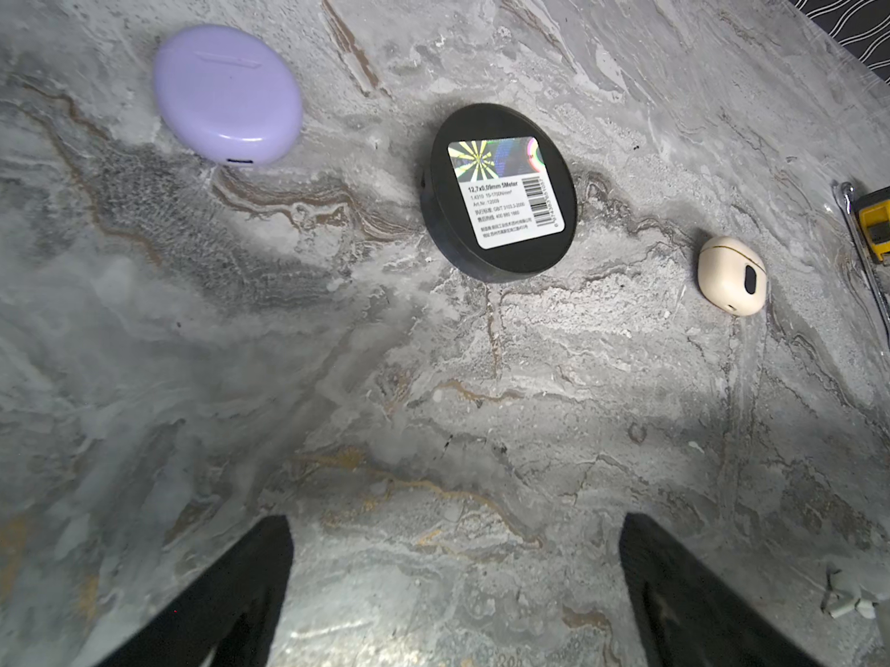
The span of the cream oval plastic charging case @ <732, 281> from edge to edge is 0.049 metres.
